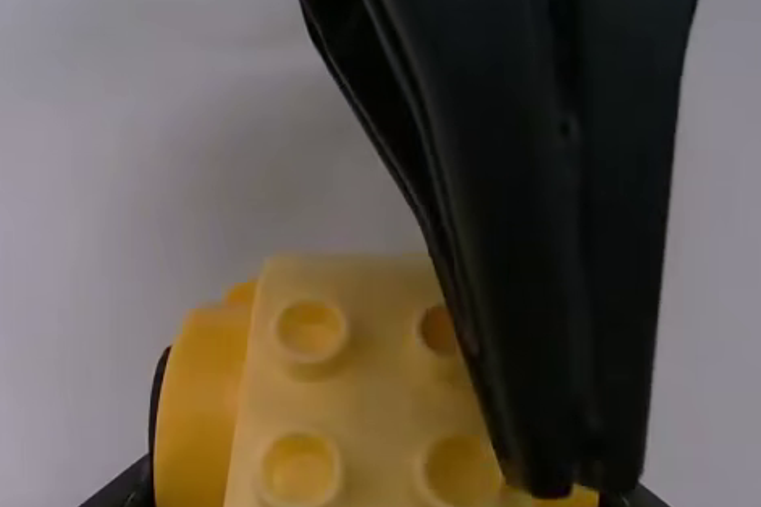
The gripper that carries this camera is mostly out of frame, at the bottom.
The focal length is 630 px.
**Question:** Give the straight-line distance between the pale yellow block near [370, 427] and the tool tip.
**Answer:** 3.2 cm

